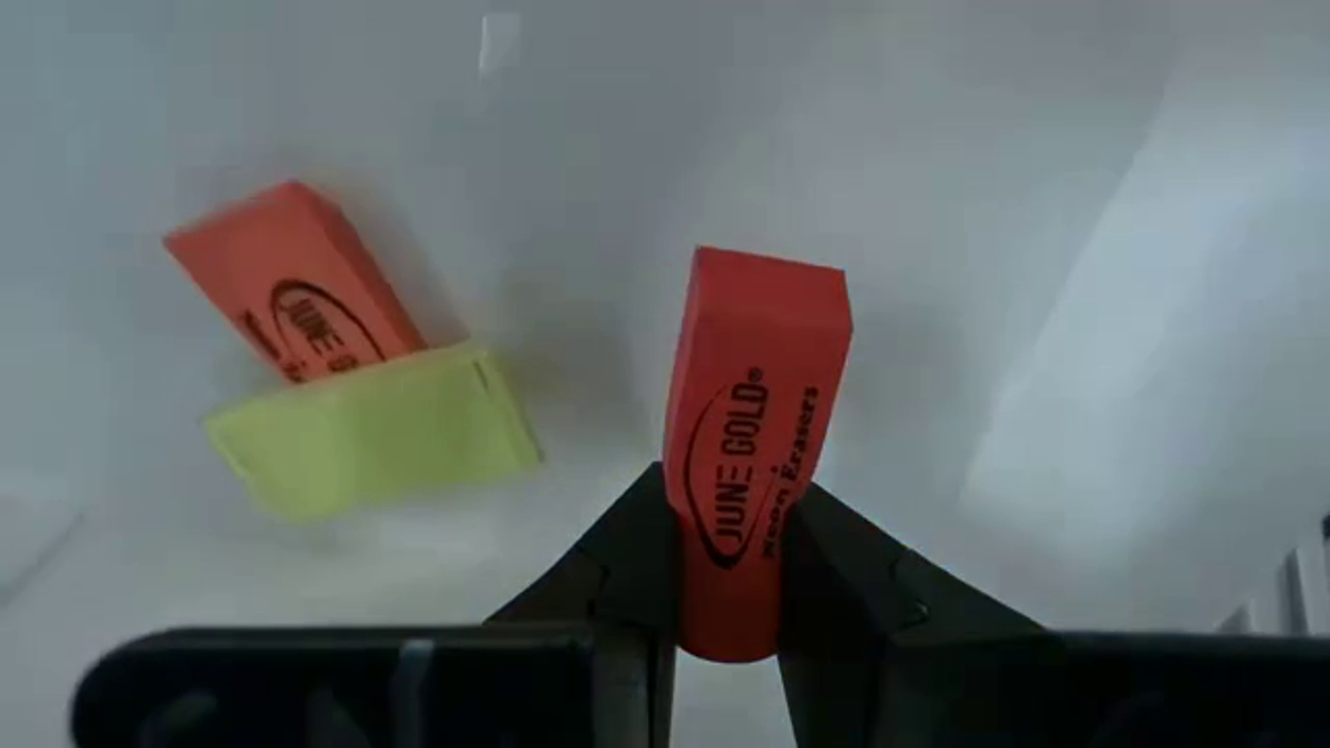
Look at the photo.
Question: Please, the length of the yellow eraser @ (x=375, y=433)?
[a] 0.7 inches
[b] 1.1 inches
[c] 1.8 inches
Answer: c

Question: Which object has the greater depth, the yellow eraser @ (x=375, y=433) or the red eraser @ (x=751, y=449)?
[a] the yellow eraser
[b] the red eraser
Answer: a

